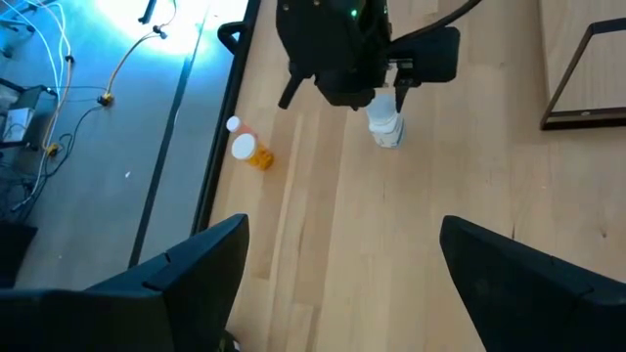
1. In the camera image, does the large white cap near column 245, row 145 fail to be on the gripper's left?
No.
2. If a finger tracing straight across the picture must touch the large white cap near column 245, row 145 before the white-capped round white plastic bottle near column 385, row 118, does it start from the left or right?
Left.
